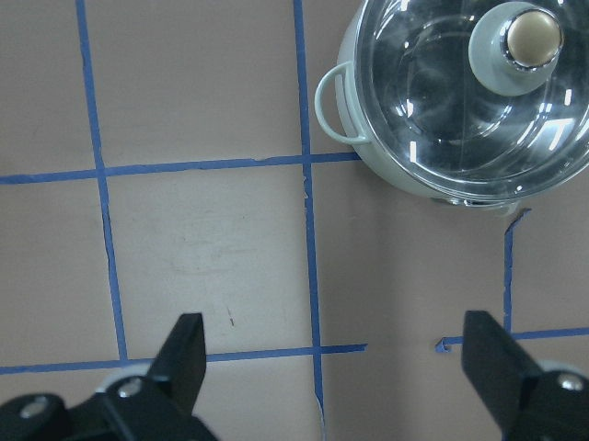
In the gripper's frame of reference, is the pot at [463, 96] up or down from the jaws' axis, and how much (centimeters)? Answer in a sentence. Answer: The up/down move of the end effector in its own frame that lines it up with the pot is 10.3 cm up.
Give the lateral move that would center the gripper on the pot. (Unit: centimeters) Answer in a sentence. Answer: The lateral shift required before the jaws line up with the pot is 14.4 cm to the right.
The pot — how far ahead of the fingertips along the approach axis (centimeters)? Answer in a sentence. Answer: Depth-wise, along the approach, the pot lies in front of the fingers by 30.6 cm.
